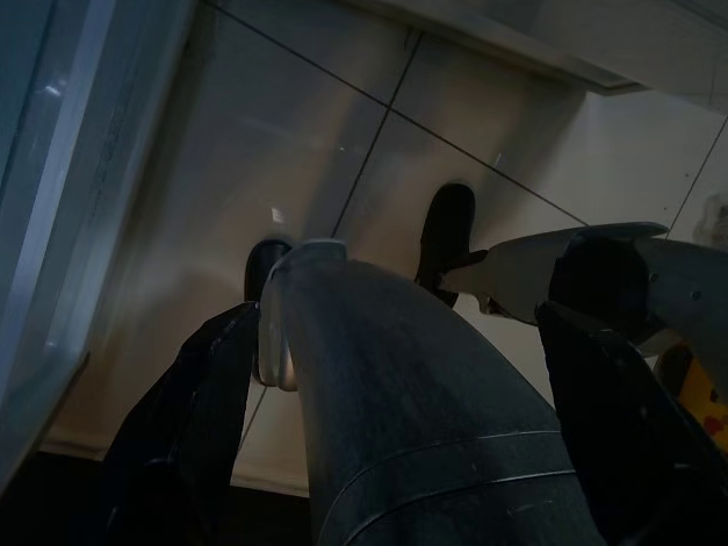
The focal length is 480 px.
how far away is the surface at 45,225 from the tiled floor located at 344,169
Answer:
Around 379 mm.
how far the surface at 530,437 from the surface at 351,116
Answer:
I get 538 mm.
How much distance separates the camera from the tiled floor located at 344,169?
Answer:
About 608 mm from the camera.
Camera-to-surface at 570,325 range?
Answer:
97 mm, roughly.
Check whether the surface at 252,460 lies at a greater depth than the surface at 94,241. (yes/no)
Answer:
yes
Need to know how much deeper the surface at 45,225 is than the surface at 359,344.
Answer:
Around 127 mm, I think.
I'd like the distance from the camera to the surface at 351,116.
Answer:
About 598 mm from the camera.
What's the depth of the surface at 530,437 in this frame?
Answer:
Depth: 121 mm.
